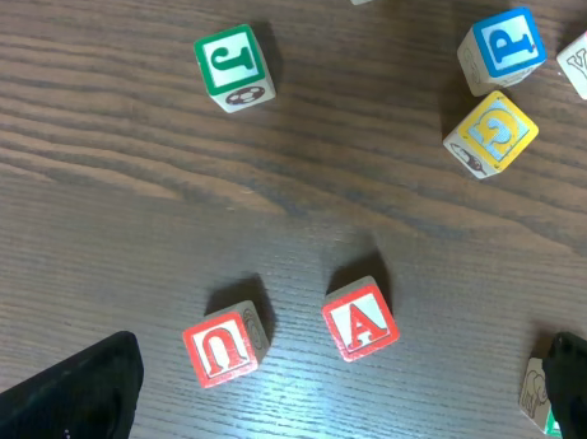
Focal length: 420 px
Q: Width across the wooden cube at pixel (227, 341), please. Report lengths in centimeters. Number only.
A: 3.8
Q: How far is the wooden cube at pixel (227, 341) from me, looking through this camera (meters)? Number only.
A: 0.199
